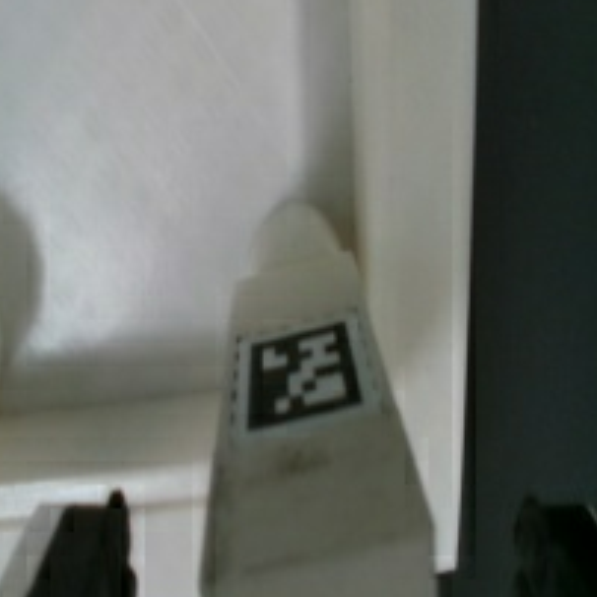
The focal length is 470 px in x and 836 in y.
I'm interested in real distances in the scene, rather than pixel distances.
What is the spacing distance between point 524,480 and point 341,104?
4.07 inches

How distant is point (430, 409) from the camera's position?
0.133 m

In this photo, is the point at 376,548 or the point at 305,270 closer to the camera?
the point at 376,548

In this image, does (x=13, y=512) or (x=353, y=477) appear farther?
(x=13, y=512)

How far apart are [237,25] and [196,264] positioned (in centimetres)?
4.4

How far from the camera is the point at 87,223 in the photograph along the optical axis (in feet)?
0.476

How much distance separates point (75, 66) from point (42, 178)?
0.023 metres

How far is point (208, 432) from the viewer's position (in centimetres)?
14.3

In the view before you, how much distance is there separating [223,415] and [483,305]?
10.4 cm

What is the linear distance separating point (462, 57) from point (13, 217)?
0.133 metres

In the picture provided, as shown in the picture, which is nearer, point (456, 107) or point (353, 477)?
point (353, 477)

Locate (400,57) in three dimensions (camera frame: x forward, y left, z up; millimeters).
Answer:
(112, -24, 33)

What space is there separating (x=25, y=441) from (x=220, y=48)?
0.305ft

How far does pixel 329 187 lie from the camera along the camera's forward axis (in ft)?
0.475

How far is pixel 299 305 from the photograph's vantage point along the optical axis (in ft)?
0.349

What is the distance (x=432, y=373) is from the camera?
0.427 ft

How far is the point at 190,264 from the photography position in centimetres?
14.9

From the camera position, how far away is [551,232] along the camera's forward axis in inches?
6.00

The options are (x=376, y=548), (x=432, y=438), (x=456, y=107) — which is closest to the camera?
(x=376, y=548)

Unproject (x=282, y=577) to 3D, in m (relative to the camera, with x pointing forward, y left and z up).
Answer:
(0.063, 0.002, -0.021)

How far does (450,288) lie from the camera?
12.5 centimetres

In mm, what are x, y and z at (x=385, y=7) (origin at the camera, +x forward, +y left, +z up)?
(110, -20, 38)

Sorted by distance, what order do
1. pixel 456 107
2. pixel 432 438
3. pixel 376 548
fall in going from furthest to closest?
pixel 432 438 > pixel 456 107 > pixel 376 548
